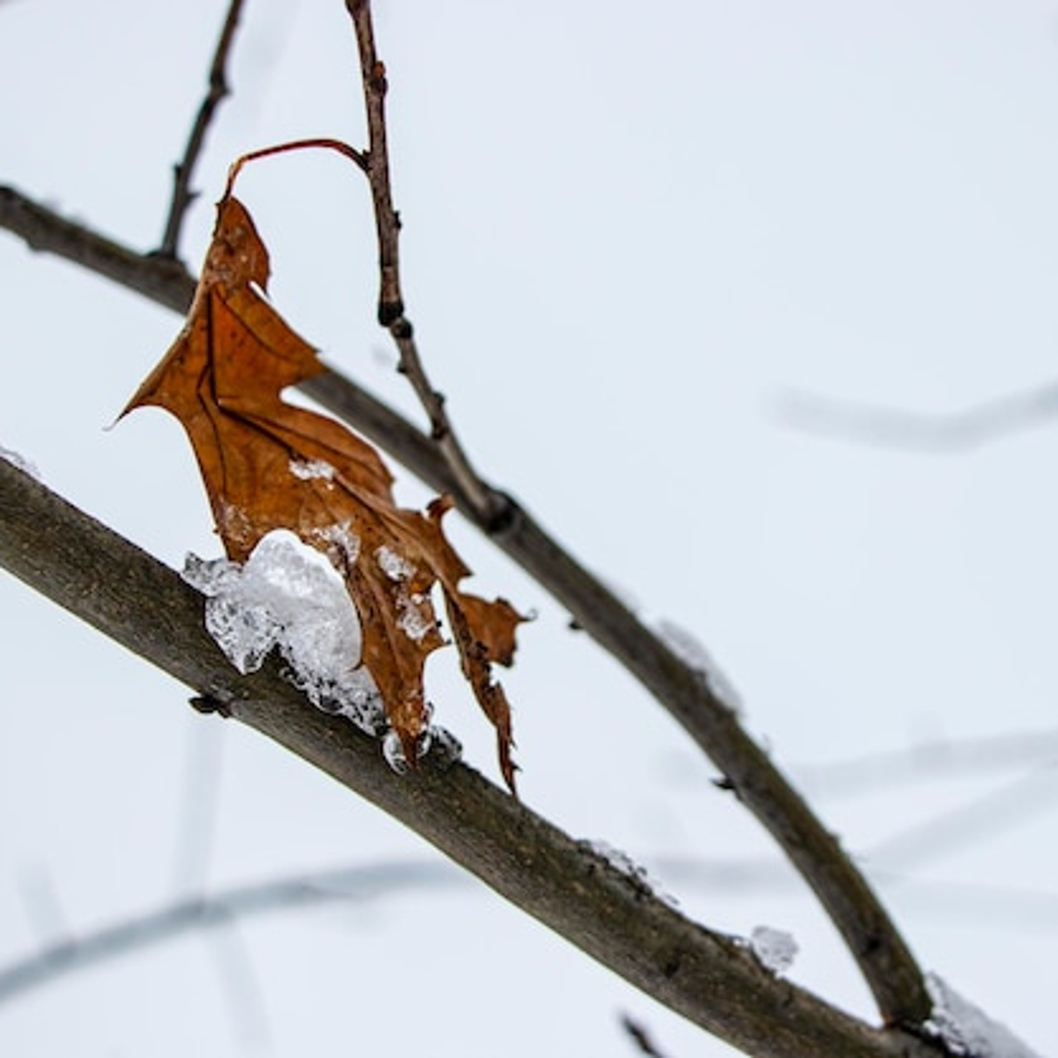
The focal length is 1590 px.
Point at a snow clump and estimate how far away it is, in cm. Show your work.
Position in the image: (290, 622)
Edges: (189, 556), (384, 714)
Size in the image = √((384 − 189)² + (714 − 556)²) = 251 px
Physical size ≈ 4.1 cm
Depth = focal length × physical size / size in the image = 1590 × 4.1 / 251 = 26.0 cm
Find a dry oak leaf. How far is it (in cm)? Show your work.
Position in the image: (320, 485)
Edges: (194, 303), (513, 790)
Size in the image = √((513 − 194)² + (790 − 303)²) = 582 px
Physical size ≈ 9.9 cm
Depth = focal length × physical size / size in the image = 1590 × 9.9 / 582 = 27.0 cm
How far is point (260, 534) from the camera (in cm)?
26.7
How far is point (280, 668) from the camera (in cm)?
25.9
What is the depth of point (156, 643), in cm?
25.6
